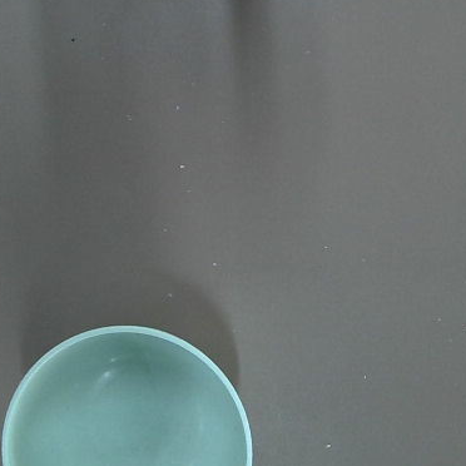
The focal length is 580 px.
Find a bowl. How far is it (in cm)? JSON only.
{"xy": [124, 422], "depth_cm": 36.4}
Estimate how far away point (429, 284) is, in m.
0.357
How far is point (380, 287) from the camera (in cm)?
35.8
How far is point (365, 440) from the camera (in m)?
0.360
